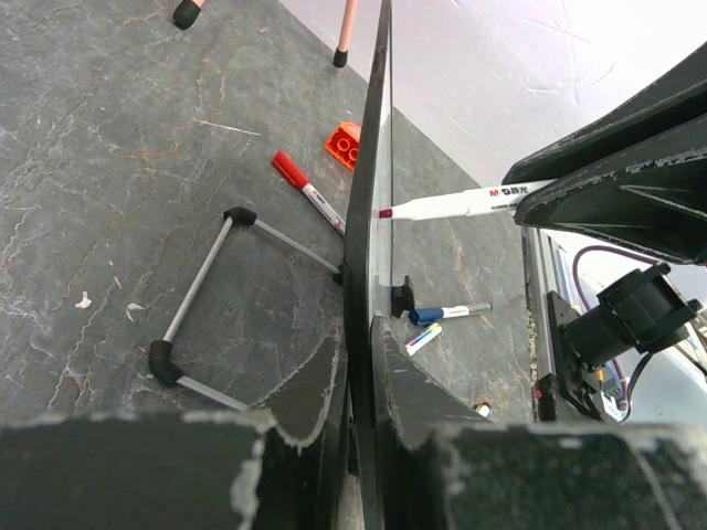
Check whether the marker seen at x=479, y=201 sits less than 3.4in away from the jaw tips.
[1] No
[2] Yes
[2]
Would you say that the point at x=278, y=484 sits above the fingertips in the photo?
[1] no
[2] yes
[1]
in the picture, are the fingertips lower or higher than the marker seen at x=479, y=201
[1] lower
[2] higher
[1]
